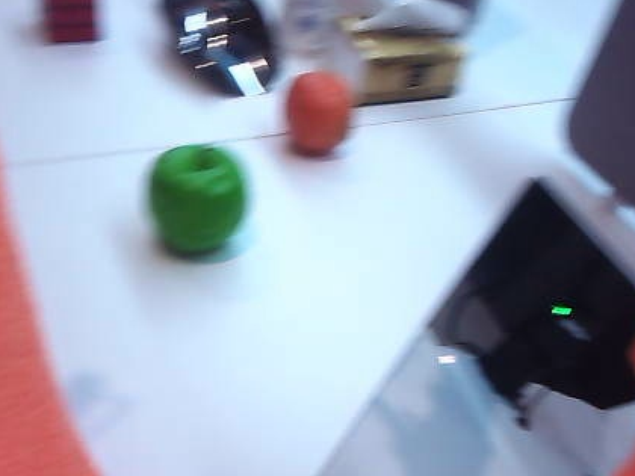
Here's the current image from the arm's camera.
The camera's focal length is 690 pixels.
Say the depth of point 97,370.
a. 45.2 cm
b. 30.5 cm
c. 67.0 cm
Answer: a.
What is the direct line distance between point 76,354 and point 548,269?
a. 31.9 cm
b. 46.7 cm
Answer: a.
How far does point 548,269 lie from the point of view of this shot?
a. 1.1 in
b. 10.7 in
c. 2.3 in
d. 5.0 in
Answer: b.
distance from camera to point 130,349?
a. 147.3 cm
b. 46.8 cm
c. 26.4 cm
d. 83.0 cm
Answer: b.
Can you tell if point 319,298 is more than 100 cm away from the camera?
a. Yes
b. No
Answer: b.
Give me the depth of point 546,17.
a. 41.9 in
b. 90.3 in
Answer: a.
